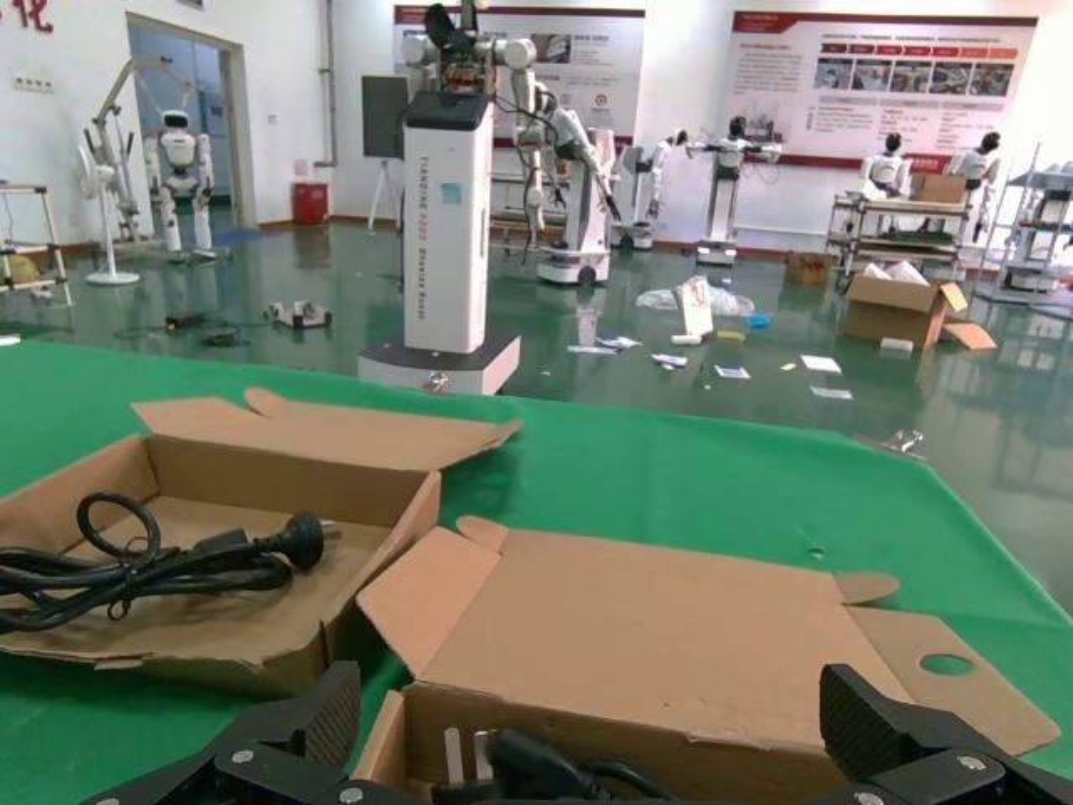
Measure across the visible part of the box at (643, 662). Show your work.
Actual span: about 30.0 cm
Edges: (397, 653), (1000, 676)
Apparent span = sqrt((1000 - 397)^2 + (676 - 653)^2) = 603 px
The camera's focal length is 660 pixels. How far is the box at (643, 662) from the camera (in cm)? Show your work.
Depth = focal length * actual span / apparent span = 660 * 30.0 / 603 = 32.8 cm
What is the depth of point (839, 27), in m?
5.751
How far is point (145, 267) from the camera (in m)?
5.464
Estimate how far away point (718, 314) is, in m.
4.698
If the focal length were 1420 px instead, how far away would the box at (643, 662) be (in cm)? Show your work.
Depth = focal length * actual span / apparent span = 1420 * 30.0 / 603 = 70.6 cm
